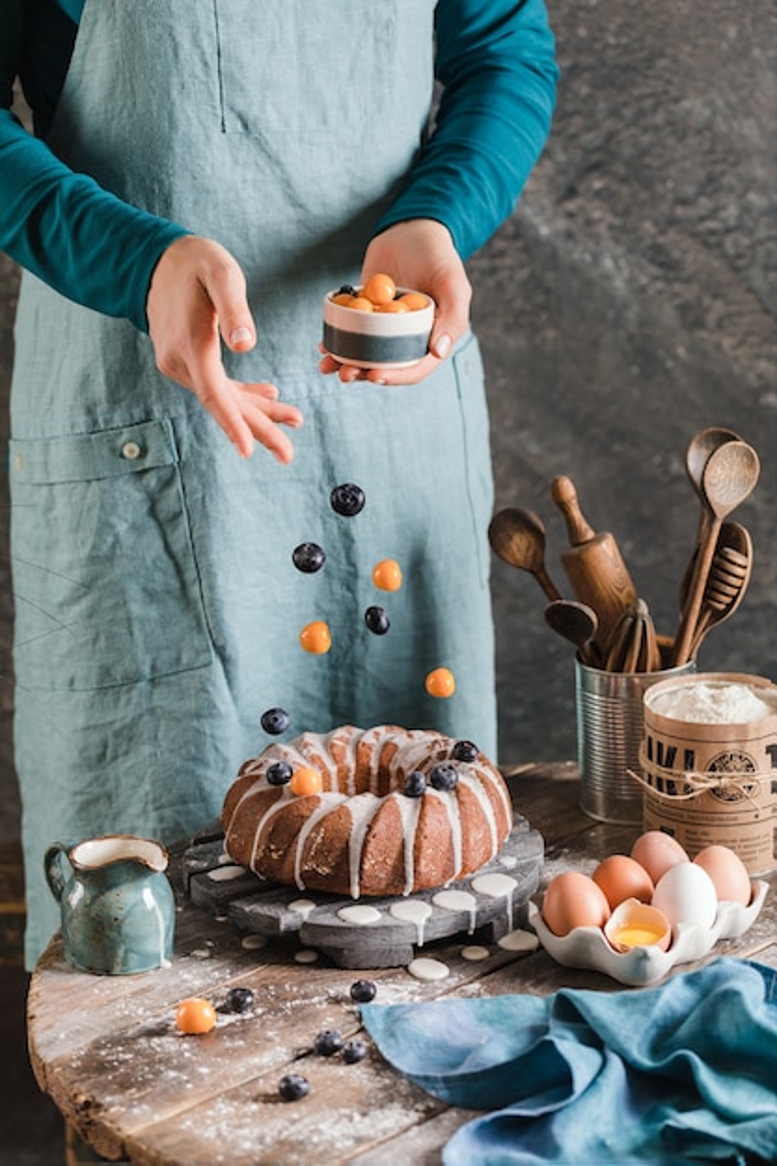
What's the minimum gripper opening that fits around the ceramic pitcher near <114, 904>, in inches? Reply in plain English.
The real width of the ceramic pitcher near <114, 904> is roughly 4.0 inches.

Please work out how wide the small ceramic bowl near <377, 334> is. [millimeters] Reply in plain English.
The small ceramic bowl near <377, 334> is approximately 79 millimeters in width.

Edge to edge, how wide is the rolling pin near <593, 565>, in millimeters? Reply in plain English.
For the rolling pin near <593, 565>, the width is 48 millimeters.

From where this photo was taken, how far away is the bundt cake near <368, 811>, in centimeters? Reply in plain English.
From the lens, the bundt cake near <368, 811> is about 182.7 centimeters away.

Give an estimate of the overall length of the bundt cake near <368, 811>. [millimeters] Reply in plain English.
The real-world length of the bundt cake near <368, 811> comes to approximately 210 millimeters.

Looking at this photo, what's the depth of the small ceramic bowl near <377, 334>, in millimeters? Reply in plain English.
The depth of the small ceramic bowl near <377, 334> is 1925 millimeters.

